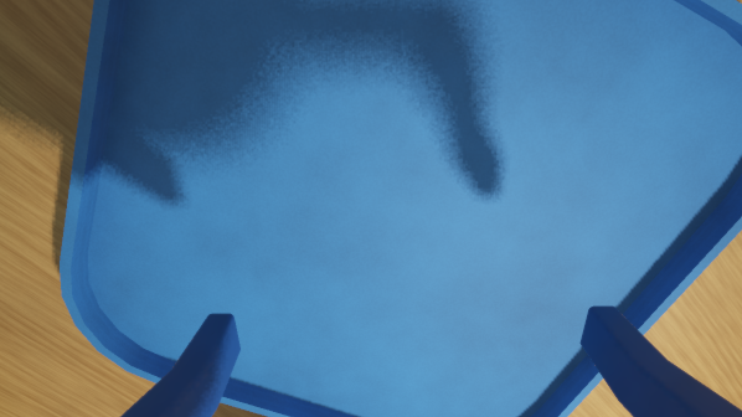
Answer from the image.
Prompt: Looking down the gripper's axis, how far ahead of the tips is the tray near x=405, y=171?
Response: 0.051 m

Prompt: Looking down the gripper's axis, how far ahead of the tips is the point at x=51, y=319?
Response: 0.055 m

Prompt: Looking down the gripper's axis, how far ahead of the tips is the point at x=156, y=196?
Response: 0.051 m

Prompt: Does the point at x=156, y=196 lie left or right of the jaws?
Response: Left

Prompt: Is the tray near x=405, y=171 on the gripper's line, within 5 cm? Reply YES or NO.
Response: YES

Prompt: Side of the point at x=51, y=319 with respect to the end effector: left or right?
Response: Left

